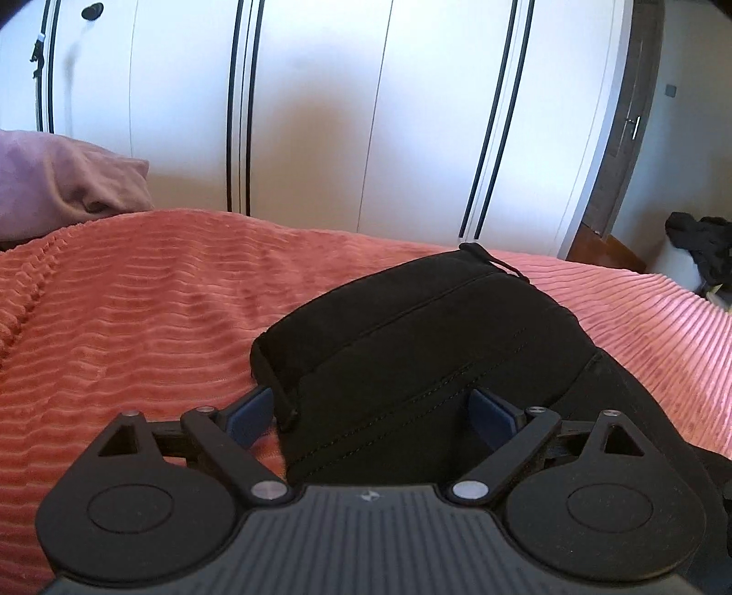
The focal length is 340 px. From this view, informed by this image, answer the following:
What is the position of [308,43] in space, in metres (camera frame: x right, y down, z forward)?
(-0.184, -0.707, 0.706)

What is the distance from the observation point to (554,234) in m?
1.125

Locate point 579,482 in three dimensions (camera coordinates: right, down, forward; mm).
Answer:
(42, 37, 55)

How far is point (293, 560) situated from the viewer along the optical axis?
0.042 meters

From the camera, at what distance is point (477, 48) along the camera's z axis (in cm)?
74.8

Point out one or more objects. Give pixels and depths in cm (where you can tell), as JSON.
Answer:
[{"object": "black pants", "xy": [412, 339], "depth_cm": 15.5}, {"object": "salmon ribbed bedspread", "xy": [137, 321]}, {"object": "mauve pillow", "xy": [60, 179]}]

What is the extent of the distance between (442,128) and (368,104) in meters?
0.224

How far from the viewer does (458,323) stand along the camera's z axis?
0.540 feet

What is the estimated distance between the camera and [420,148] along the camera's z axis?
92.7cm

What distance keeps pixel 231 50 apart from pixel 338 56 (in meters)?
0.296

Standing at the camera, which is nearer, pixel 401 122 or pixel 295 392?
pixel 295 392

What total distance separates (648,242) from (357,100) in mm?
1777

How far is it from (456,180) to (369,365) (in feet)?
3.204

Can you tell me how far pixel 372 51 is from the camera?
0.745 meters

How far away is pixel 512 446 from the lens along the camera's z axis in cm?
7.6

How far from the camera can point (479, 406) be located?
127 mm

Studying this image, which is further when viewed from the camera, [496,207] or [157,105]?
[496,207]

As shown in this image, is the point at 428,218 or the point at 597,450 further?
the point at 428,218
